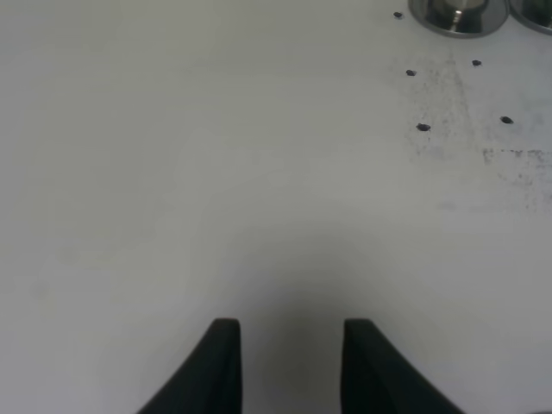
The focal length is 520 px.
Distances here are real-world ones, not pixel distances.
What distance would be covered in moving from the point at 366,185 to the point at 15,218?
240mm

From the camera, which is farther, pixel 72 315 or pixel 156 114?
pixel 156 114

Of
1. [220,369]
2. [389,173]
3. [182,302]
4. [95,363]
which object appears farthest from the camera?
[389,173]

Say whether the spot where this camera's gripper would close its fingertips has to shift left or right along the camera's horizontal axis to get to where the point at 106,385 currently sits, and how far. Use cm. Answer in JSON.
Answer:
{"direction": "left", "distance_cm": 10.0}

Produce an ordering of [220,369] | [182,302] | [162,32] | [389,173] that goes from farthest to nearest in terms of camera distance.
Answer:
[162,32]
[389,173]
[182,302]
[220,369]

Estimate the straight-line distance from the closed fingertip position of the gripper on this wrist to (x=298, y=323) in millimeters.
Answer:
197

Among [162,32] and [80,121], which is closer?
[80,121]

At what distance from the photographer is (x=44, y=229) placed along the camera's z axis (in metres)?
0.346

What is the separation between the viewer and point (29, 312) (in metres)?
0.314

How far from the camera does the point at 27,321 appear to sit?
12.24 inches

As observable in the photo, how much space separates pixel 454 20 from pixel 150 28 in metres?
0.268

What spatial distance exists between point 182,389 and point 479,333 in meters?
0.270

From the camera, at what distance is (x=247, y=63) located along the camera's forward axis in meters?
0.442

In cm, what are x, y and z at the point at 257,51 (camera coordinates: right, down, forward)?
(-2.0, -13.6, 45.1)

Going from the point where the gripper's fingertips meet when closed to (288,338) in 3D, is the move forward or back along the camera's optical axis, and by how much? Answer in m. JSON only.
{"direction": "forward", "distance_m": 0.188}

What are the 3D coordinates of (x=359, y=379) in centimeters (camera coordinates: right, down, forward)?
(1.6, 3.4, 10.6)

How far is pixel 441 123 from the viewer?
40.9cm

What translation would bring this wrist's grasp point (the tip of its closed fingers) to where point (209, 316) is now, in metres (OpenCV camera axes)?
(-0.047, 0.034, 0.194)

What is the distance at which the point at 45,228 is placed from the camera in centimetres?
34.7

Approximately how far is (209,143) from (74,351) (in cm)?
17.1

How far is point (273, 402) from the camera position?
29.2 centimetres

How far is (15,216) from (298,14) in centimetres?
29.5

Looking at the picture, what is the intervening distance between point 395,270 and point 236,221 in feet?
0.360

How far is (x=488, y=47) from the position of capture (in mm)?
460

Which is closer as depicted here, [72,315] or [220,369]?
[220,369]

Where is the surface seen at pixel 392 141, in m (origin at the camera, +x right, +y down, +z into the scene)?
(0.084, -0.052, 0.398)

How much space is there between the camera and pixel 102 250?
0.338 metres
